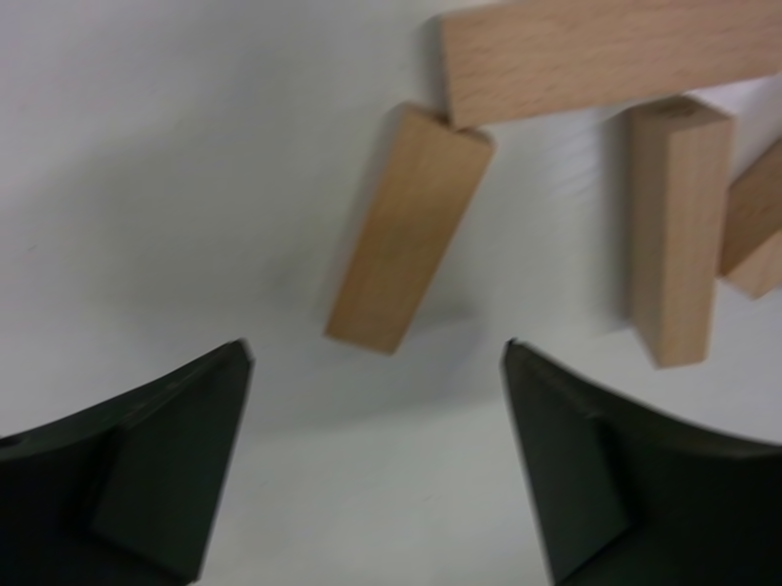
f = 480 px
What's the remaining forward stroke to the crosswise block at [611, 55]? about 0.028 m
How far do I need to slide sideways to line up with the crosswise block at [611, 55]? 0.056 m right
